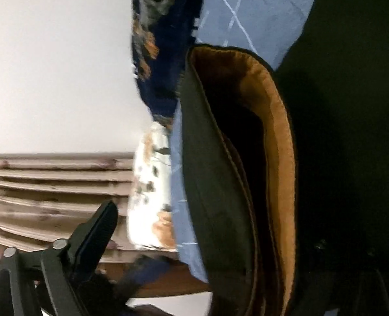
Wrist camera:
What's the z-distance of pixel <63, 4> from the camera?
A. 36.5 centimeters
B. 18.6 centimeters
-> A. 36.5 centimeters
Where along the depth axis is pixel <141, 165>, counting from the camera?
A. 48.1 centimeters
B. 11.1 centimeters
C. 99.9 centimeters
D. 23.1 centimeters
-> C. 99.9 centimeters
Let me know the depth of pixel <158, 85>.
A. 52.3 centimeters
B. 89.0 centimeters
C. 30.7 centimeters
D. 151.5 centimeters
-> A. 52.3 centimeters
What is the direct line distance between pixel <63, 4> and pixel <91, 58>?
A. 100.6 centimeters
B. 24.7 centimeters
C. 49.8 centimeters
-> B. 24.7 centimeters
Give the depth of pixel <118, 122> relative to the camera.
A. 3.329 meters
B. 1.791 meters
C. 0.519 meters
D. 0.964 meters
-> D. 0.964 meters
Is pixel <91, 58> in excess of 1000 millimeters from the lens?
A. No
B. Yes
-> A. No
